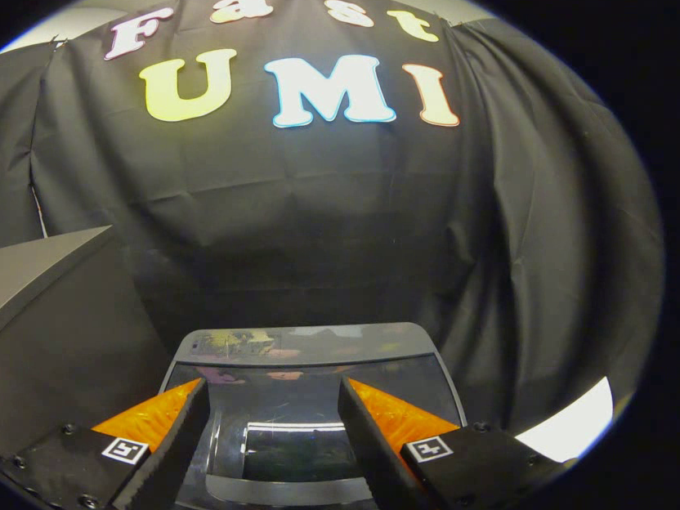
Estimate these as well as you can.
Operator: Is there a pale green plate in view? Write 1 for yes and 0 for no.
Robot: 0
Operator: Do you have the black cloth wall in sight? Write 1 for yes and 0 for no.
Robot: 1
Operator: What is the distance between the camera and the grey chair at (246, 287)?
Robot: This photo doesn't show any grey chair.
